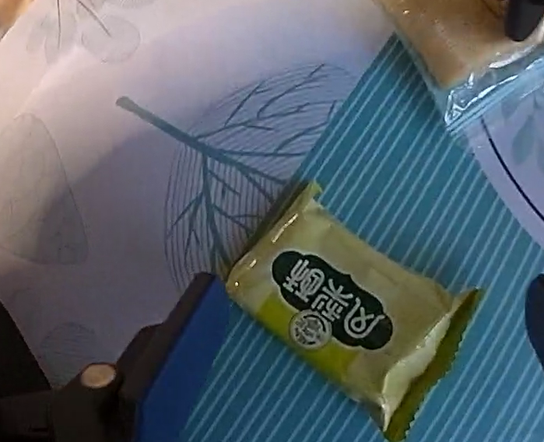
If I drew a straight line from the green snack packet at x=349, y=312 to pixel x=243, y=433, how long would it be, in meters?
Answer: 0.055
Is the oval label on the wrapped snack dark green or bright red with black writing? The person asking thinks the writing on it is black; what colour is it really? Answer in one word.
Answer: White
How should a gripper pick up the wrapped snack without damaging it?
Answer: Grip it gently across the middle of its body so the contents don't get crushed.
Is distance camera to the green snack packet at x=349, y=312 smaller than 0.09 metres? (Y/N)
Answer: N
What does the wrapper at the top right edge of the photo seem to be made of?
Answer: It seems to be made of thin, clear, shiny plastic.
